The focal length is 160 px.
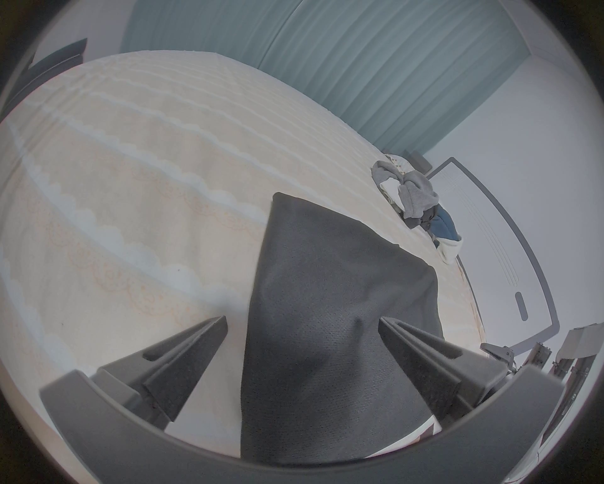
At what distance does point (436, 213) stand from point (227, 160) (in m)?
0.640

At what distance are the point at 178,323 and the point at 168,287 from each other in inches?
0.85

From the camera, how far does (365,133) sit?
1.256 metres

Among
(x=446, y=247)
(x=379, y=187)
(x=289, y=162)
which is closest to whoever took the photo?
(x=289, y=162)

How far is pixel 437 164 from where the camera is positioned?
1.146m

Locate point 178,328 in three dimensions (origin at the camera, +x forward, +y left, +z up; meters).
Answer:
(0.068, 0.066, -0.046)

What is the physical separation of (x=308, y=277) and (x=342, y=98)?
152.2 cm

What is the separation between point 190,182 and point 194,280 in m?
0.084

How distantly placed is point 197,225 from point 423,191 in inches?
19.78

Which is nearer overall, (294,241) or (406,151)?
(294,241)

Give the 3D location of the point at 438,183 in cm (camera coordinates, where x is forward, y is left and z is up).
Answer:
(106.8, -114.3, 49.2)

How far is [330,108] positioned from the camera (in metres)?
1.106

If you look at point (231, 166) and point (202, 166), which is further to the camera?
point (231, 166)

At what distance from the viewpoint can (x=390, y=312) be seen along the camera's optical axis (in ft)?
0.515

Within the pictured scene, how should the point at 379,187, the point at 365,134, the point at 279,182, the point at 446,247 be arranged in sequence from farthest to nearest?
the point at 365,134 → the point at 446,247 → the point at 379,187 → the point at 279,182

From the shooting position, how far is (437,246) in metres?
0.529

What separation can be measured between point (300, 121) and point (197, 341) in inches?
18.69

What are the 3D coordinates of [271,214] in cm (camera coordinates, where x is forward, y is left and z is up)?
(14.6, 2.7, 2.5)

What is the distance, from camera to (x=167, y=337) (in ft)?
0.206

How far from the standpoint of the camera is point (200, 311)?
80mm

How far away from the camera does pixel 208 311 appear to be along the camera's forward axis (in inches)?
3.24

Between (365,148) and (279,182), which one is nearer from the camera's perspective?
(279,182)

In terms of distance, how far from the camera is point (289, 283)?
0.114 m
